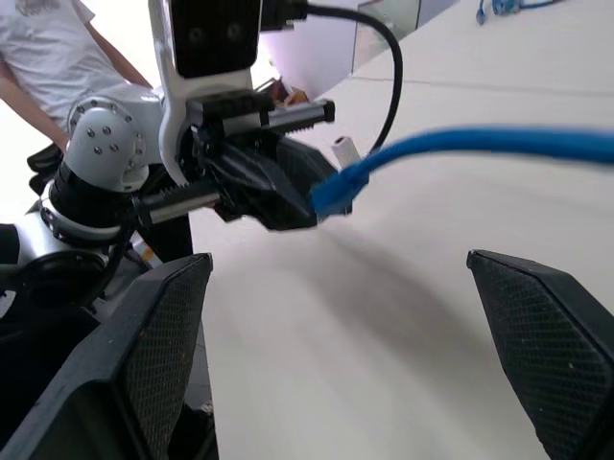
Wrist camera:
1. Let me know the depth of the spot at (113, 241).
approximately 312 millimetres
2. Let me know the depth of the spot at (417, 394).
approximately 196 millimetres
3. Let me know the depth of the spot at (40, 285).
approximately 287 millimetres
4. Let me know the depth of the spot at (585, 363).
approximately 60 millimetres
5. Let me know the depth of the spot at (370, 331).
approximately 242 millimetres
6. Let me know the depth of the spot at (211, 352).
approximately 300 millimetres
